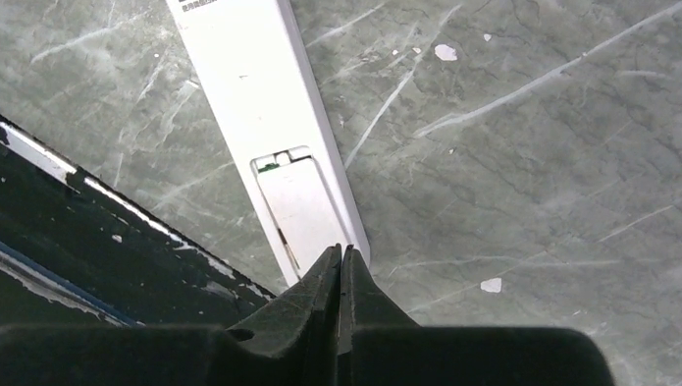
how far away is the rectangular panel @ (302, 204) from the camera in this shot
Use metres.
It's about 0.161 m away.
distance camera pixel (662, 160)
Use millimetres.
The camera is 162 mm from pixel (662, 160).
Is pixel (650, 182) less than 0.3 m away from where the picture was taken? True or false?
true
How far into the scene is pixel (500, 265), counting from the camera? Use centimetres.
Roughly 18.9 cm from the viewpoint.
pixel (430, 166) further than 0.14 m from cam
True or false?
true
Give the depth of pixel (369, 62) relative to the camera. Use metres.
Somewhere near 0.159 m.
